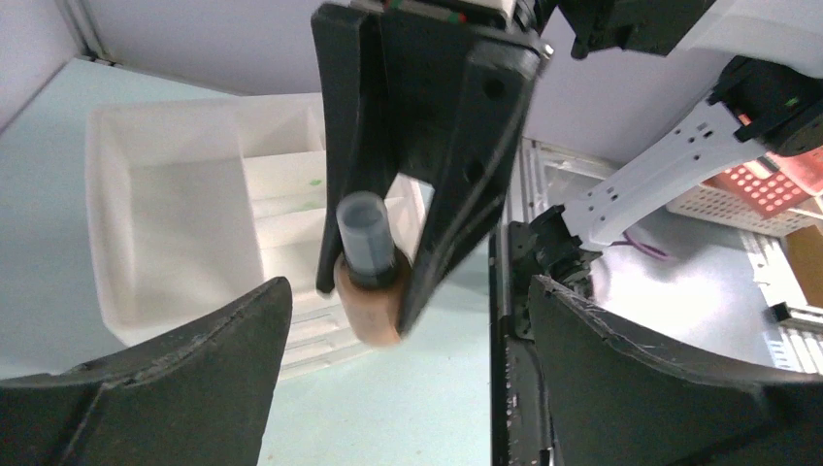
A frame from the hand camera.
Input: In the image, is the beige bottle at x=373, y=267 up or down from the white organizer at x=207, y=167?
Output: down
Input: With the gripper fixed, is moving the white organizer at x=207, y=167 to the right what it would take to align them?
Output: yes
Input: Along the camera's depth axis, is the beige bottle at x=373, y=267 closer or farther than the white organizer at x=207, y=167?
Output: closer
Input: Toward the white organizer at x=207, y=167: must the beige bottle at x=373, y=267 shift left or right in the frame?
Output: left
